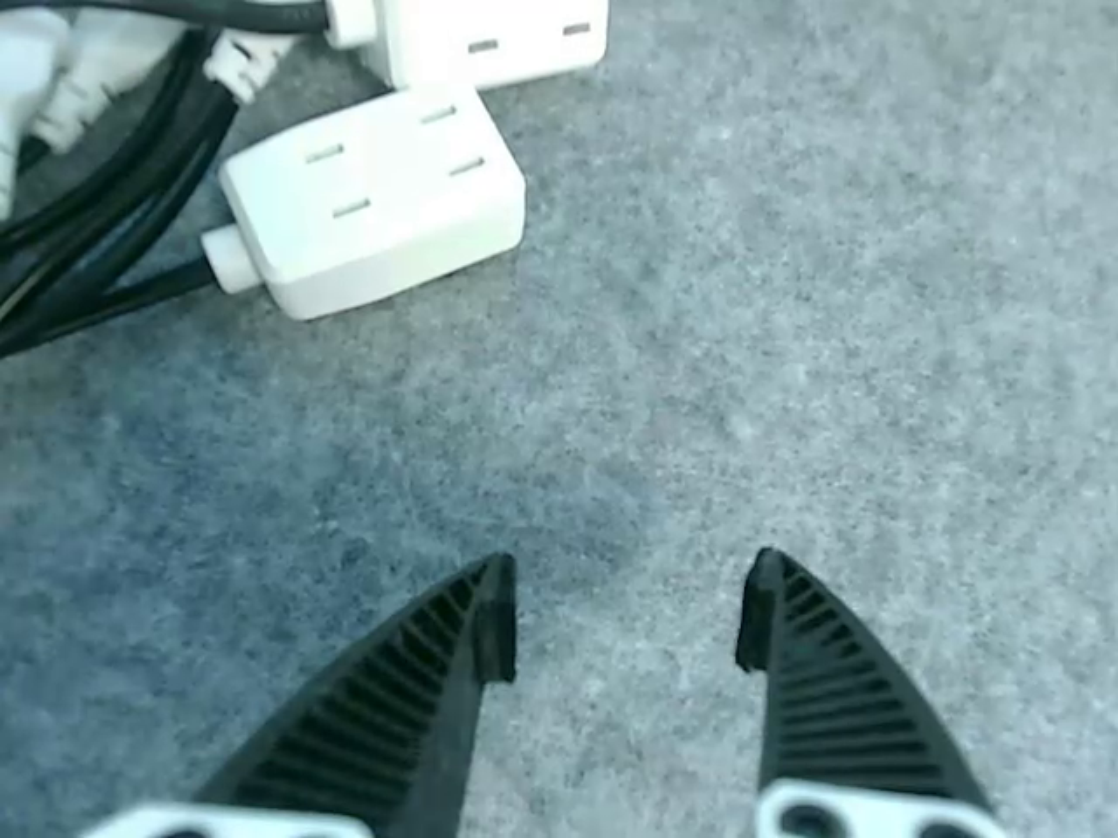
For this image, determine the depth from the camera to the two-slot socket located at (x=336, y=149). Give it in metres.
0.140 metres from the camera.
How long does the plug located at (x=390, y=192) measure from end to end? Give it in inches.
Somewhere around 2.2 inches.
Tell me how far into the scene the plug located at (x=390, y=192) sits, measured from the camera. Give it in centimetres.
Its depth is about 13.9 centimetres.
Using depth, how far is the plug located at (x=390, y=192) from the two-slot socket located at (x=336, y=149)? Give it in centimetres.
That's roughly 1.2 centimetres.
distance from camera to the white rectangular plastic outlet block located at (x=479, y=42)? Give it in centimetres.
Around 15.1 centimetres.
